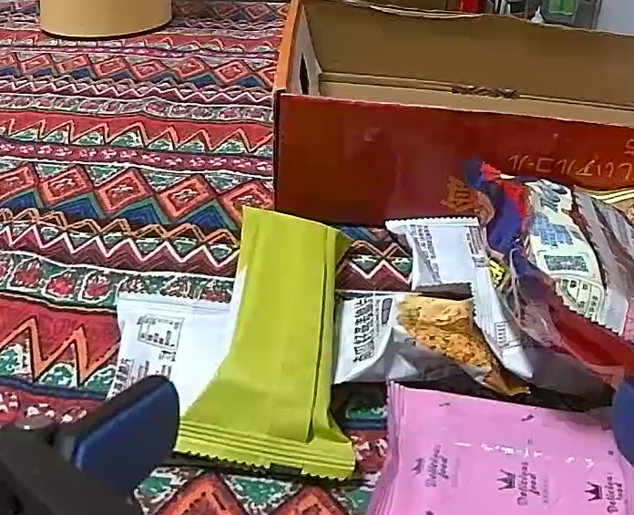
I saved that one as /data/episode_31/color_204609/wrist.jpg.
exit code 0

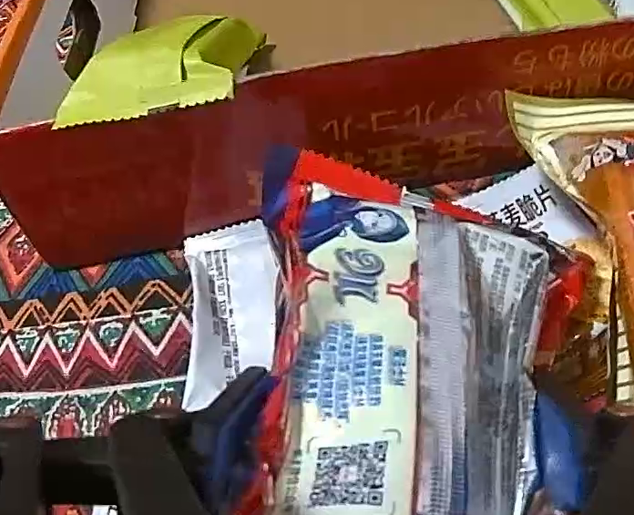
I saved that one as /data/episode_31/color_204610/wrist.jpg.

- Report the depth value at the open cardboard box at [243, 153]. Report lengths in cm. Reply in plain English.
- Its depth is about 21.8 centimetres.
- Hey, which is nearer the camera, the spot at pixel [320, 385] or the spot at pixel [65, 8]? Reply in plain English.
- The spot at pixel [320, 385] is nearer.
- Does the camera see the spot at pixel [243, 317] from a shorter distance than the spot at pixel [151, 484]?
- No
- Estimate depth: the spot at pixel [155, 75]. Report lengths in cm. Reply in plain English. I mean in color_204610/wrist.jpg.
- Approximately 20.0 centimetres.
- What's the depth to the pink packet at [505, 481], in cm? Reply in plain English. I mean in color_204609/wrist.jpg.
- 19.7 centimetres or so.
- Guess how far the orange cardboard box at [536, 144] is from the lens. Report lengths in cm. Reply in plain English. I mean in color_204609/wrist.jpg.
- I'd say 32.6 centimetres.
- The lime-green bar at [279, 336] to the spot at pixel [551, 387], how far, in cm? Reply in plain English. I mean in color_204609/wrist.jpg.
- The distance is about 9.9 centimetres.
